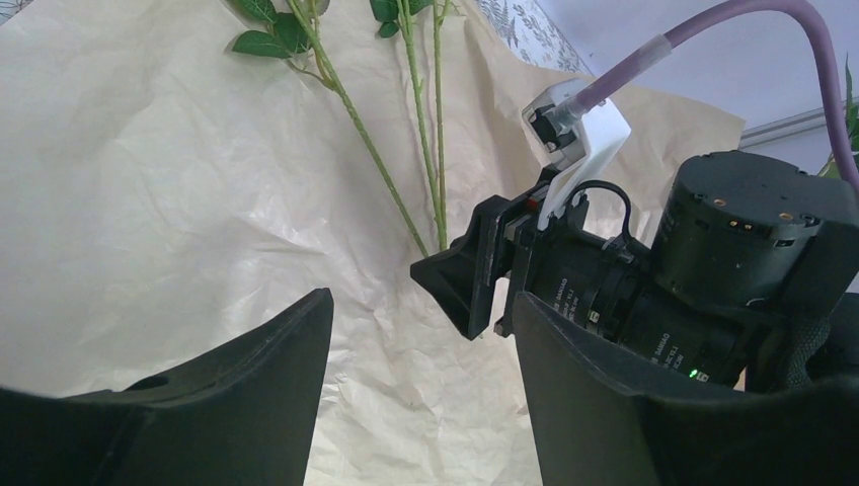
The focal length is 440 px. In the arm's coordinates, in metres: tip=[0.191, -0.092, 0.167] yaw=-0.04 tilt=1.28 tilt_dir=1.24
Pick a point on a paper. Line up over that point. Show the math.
Paper: pixel (194, 197)
Spot straight below the gripper: (247, 332)
Offset right in the image ≈ -0.039 m
Offset up in the image ≈ 0.074 m
Image right, in the arm's axes = (cos(yaw), sin(yaw)) = (cos(-0.04), sin(-0.04)) = (0.999, -0.040)
Image up, in the arm's axes = (-sin(yaw), cos(yaw)) = (0.040, 0.999)
Move = offset right × image right + offset up × image up = -0.039 × (0.999, -0.040) + 0.074 × (0.040, 0.999) = (-0.036, 0.075) m
Target = tip + move = (0.191, -0.092) + (-0.036, 0.075) = (0.155, -0.017) m
Distance to move = √((-0.036)² + 0.075²) = 0.083 m
Lined up before moving (within 0.02 m)? 0.083 ≥ 0.02, so no
